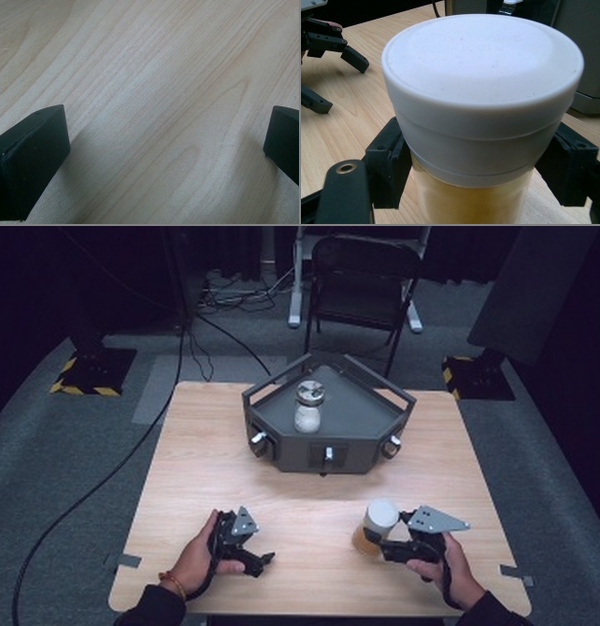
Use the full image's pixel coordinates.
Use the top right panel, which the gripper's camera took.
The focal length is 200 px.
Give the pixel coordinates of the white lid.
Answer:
(483,88)

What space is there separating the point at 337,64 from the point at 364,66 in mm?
61

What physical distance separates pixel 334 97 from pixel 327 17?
0.981ft

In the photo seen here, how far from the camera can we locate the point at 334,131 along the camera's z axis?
0.603ft

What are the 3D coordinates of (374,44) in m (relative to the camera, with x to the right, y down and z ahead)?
(-0.118, -0.106, 0.317)

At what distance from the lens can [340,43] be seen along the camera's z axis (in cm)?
21.7

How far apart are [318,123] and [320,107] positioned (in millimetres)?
18

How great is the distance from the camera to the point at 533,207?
0.404 ft

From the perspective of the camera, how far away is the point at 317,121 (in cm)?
19.4

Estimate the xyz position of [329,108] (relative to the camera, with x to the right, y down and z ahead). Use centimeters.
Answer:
(-11.4, -0.3, 19.1)

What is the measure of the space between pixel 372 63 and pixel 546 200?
0.812ft

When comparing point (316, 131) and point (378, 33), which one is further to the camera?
point (378, 33)

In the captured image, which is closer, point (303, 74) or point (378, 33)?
point (303, 74)

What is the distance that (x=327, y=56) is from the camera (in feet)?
0.949

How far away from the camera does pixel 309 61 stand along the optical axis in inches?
10.93

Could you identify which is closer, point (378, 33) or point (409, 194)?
point (409, 194)

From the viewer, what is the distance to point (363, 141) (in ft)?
0.569

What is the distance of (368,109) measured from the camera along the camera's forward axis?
0.670ft
